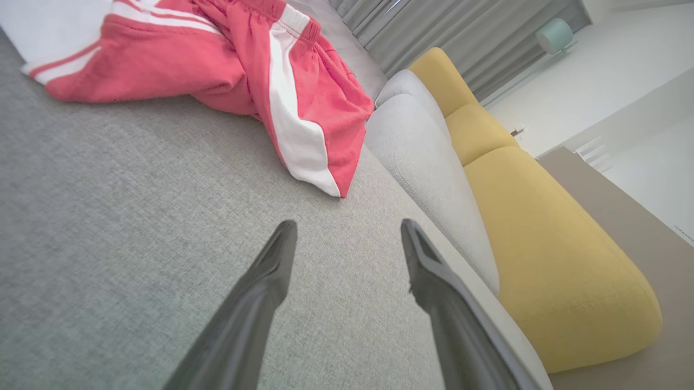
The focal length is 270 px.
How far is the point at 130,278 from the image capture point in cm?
11.7

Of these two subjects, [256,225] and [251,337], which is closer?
[251,337]

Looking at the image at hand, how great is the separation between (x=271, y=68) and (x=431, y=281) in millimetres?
173

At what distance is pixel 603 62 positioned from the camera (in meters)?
2.011

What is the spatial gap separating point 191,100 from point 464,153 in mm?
1819

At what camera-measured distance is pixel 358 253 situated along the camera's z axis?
0.785 feet

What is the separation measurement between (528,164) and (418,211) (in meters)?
1.163

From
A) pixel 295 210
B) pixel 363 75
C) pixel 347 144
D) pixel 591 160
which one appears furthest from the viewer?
pixel 363 75

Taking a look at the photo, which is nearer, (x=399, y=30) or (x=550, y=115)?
(x=550, y=115)

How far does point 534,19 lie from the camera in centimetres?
282.2

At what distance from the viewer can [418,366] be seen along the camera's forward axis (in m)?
0.224

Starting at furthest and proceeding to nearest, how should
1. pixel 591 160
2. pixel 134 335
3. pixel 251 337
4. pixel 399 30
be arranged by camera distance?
1. pixel 399 30
2. pixel 591 160
3. pixel 134 335
4. pixel 251 337

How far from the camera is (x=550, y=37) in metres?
2.430

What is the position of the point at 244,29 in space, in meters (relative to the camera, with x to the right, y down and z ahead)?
(-0.071, -0.123, 0.179)

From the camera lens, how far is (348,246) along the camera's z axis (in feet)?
0.770

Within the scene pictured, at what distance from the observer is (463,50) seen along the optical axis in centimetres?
311.6

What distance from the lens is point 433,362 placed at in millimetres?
238

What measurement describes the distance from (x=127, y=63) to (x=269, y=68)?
0.262ft

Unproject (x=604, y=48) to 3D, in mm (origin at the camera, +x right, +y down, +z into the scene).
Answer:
(2224, -1370, 2153)

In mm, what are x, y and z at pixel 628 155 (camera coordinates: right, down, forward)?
(1724, -312, 1542)

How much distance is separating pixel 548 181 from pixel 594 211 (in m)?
0.292

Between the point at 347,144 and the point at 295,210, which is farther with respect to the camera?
the point at 347,144

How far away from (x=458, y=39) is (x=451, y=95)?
107.0 cm
